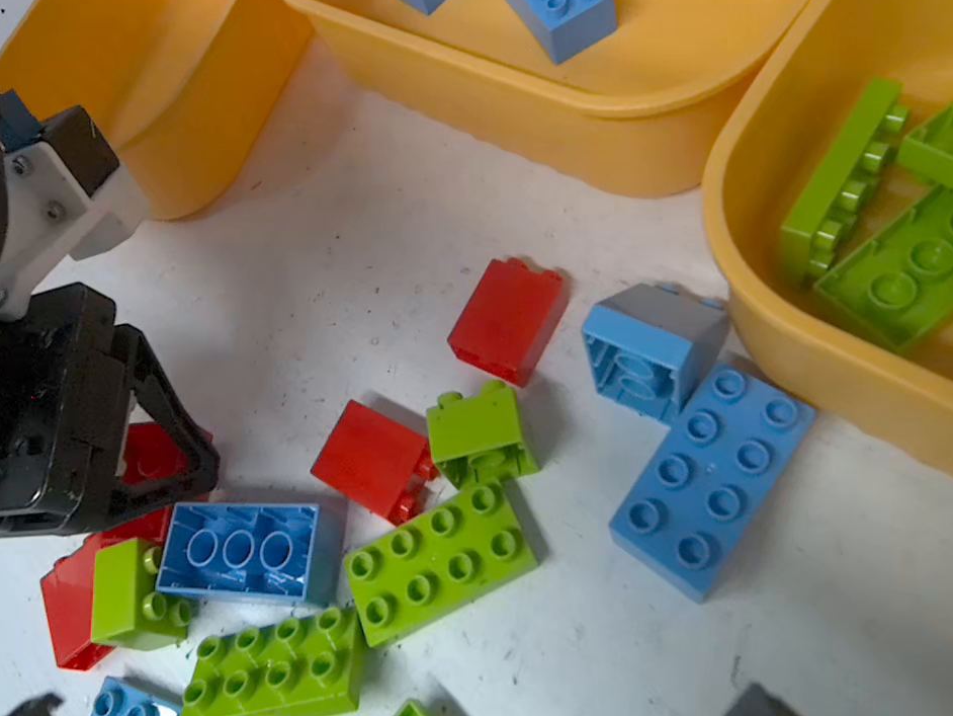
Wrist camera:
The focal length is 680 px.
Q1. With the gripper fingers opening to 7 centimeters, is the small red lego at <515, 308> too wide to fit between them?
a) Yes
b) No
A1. b

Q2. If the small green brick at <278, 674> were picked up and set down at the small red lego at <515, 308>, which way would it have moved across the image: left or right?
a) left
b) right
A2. b

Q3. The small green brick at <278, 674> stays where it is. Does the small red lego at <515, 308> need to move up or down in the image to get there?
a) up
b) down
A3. b

